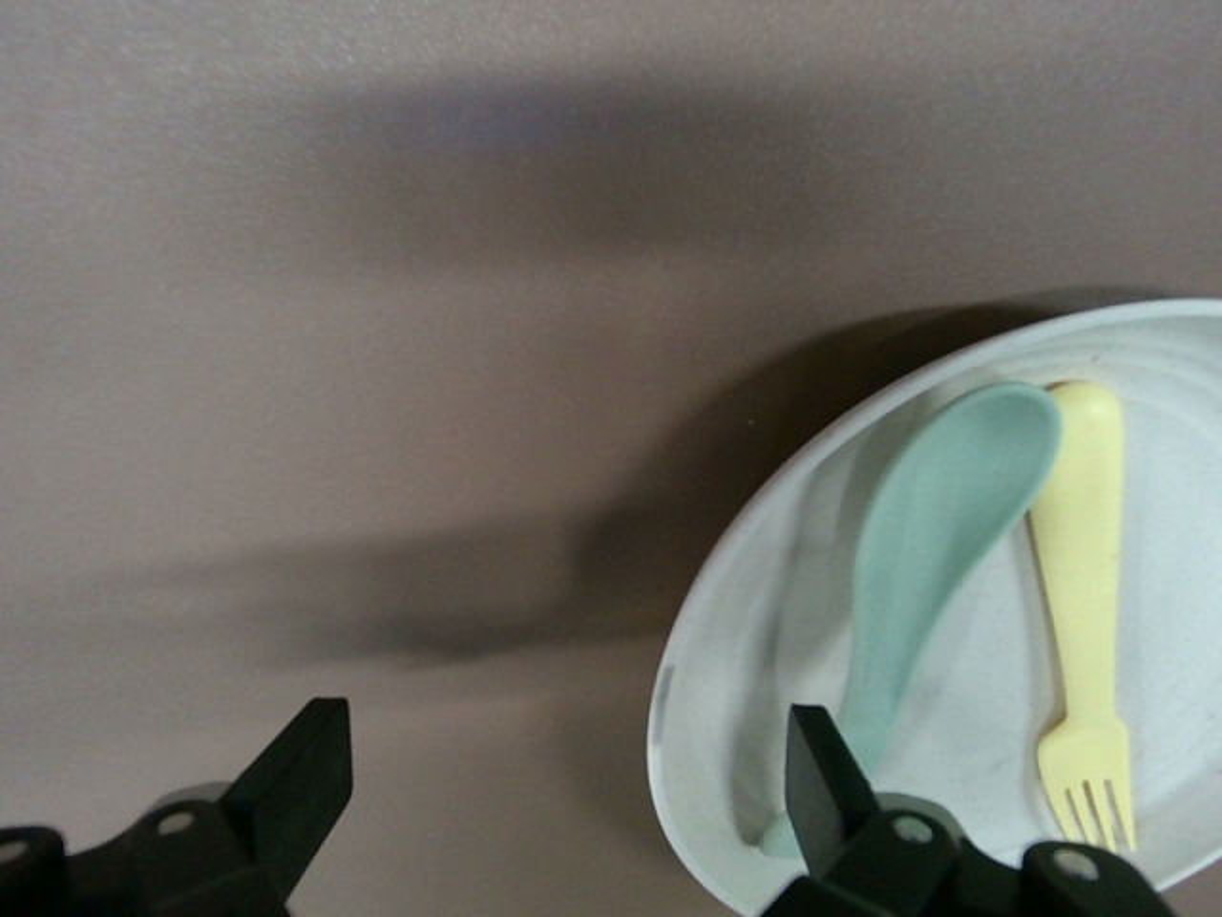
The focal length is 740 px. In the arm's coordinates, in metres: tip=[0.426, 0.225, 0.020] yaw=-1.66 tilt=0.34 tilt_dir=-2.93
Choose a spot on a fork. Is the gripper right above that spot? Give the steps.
Fork: at (1075, 514)
Spot straight below the gripper: (564, 665)
Error right in the image ≈ 0.125 m
Error up in the image ≈ 0.039 m
Image right, in the arm's axes = (cos(yaw), sin(yaw)) = (cos(-1.66), sin(-1.66)) = (-0.089, -0.996)
Image up, in the arm's axes = (-sin(yaw), cos(yaw)) = (0.996, -0.089)
Move = error right × image right + error up × image up = 0.125 × (-0.089, -0.996) + 0.039 × (0.996, -0.089) = (0.028, -0.128) m
Goal = tip + move = (0.426, 0.225) + (0.028, -0.128) = (0.454, 0.097) m
Distance to move = √(0.028² + (-0.128)²) = 0.131 m
Lined up (within 0.02 m)? 0.131 ≥ 0.02, so no
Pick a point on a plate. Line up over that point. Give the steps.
Plate: at (760, 635)
Spot straight below the gripper: (564, 665)
Error right in the image ≈ 0.051 m
Error up in the image ≈ 0.006 m
Image right, in the arm's axes = (cos(yaw), sin(yaw)) = (cos(-1.66), sin(-1.66)) = (-0.089, -0.996)
Image up, in the arm's axes = (-sin(yaw), cos(yaw)) = (0.996, -0.089)
Move = error right × image right + error up × image up = 0.051 × (-0.089, -0.996) + 0.006 × (0.996, -0.089) = (0.001, -0.051) m
Goal = tip + move = (0.426, 0.225) + (0.001, -0.051) = (0.427, 0.174) m
Distance to move = √(0.001² + (-0.051)²) = 0.051 m
Already lined up (within 0.02 m)? 0.051 ≥ 0.02, so no
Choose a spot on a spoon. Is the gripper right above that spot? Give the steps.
Spoon: at (969, 472)
Spot straight below the gripper: (564, 665)
Error right in the image ≈ 0.089 m
Error up in the image ≈ 0.056 m
Image right, in the arm's axes = (cos(yaw), sin(yaw)) = (cos(-1.66), sin(-1.66)) = (-0.089, -0.996)
Image up, in the arm's axes = (-sin(yaw), cos(yaw)) = (0.996, -0.089)
Move = error right × image right + error up × image up = 0.089 × (-0.089, -0.996) + 0.056 × (0.996, -0.089) = (0.048, -0.094) m
Goal = tip + move = (0.426, 0.225) + (0.048, -0.094) = (0.474, 0.131) m
Distance to move = √(0.048² + (-0.094)²) = 0.106 m
Lined up (within 0.02 m)? 0.106 ≥ 0.02, so no
